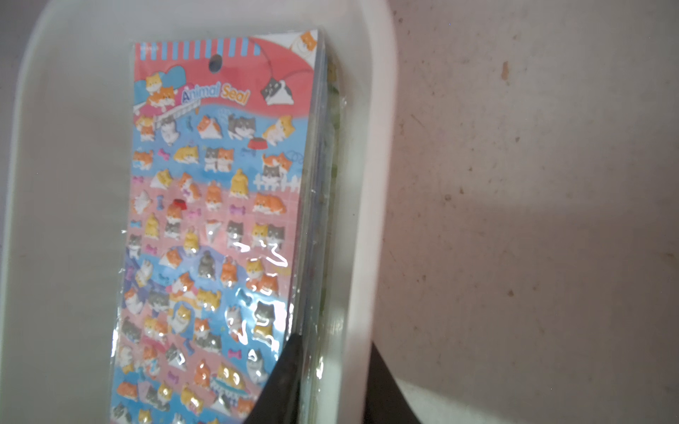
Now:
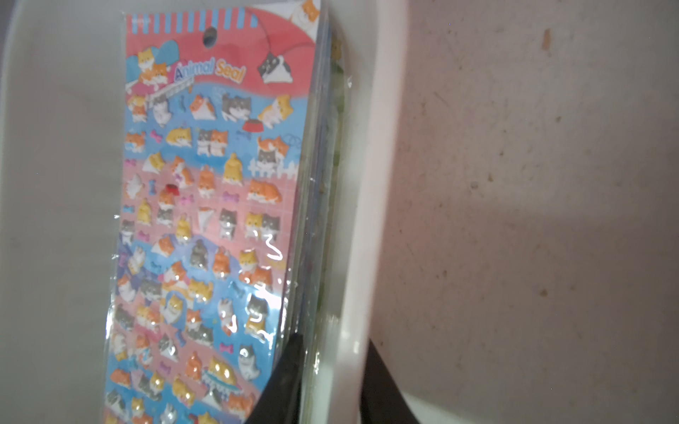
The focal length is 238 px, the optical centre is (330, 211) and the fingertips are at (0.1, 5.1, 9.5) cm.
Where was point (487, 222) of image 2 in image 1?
[460, 230]
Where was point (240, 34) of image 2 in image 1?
[244, 61]
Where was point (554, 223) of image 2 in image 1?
[517, 230]
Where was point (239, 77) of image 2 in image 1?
[243, 99]
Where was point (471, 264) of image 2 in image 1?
[447, 268]
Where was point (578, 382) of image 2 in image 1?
[541, 374]
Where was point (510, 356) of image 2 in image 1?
[483, 352]
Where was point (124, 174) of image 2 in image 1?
[131, 190]
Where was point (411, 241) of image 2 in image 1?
[393, 249]
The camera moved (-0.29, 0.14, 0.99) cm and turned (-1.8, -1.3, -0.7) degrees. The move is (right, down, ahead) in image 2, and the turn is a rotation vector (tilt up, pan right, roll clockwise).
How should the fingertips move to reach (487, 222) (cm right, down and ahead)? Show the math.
Same point in image 1: (460, 230)
Lens distortion: small
With the camera's turn undone = (460, 230) rotated by (1.8, 1.3, 0.7) degrees = (467, 224)
Parallax in x = 467 − 487 = -20 px
Pixels from centre = 467 − 330 = 137 px
Depth = (focal length × move right − pixels from centre × move ahead) ÷ parallax = (238 × (-0.29) − 137 × 0.99) ÷ (-20) = (-69.02 − 135.63) ÷ (-20) = -204.65 ÷ (-20) = 10.2 cm
Right of the camera = (x − centre x) × depth ÷ focal length = (487 − 330) × 10.2 ÷ 238 = 6.7 cm
Down from the camera = (y − centre y) × depth ÷ focal length = (222 − 211) × 10.2 ÷ 238 = 0.5 cm
From the fingertips = (right, down, depth) − fingertips = (6.7, 0.5, 10.2) − (0.1, 5.1, 9.5) = (6.6, -4.6, 0.7) cm
Between the fingers? no
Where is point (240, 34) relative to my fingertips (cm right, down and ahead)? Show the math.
Same point in image 1: (244, 61)
Lens distortion: small, but non-square pixels can throw off triangulation
Depth ≈ 9.7 cm
Right of the camera ≈ -3.6 cm
Down from the camera ≈ -6.7 cm
From the fingertips = (right, down, depth) − fingertips = (-3.6, -6.7, 9.7) − (0.1, 5.1, 9.5) = (-3.7, -11.8, 0.2) cm
Between the fingers? no
